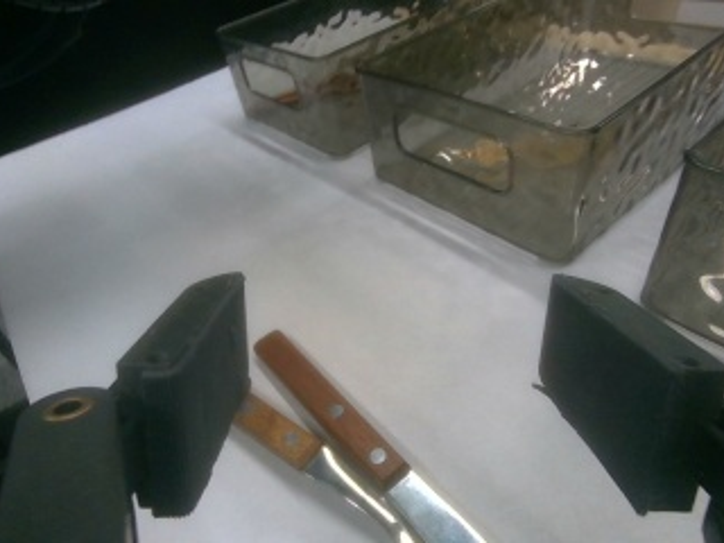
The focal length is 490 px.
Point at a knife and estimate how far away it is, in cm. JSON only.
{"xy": [408, 494], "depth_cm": 17.1}
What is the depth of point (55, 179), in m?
0.43
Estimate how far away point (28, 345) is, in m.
0.28
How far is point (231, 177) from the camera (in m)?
0.38
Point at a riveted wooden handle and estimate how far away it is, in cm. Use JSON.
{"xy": [365, 446], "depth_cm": 18.2}
